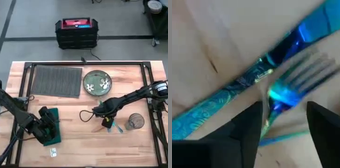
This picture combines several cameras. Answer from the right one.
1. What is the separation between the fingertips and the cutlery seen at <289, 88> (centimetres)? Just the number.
1.7
